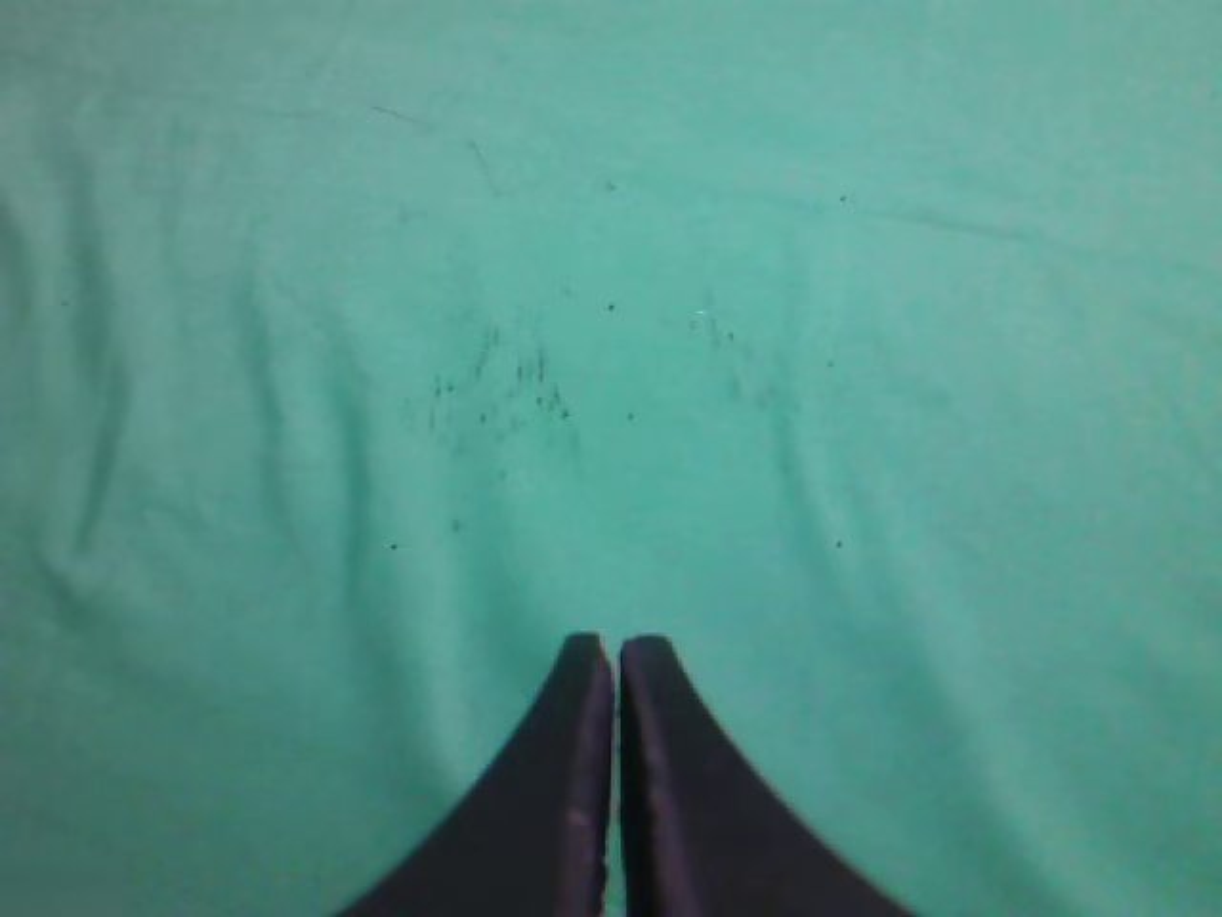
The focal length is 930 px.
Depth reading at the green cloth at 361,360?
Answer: 33.3 cm
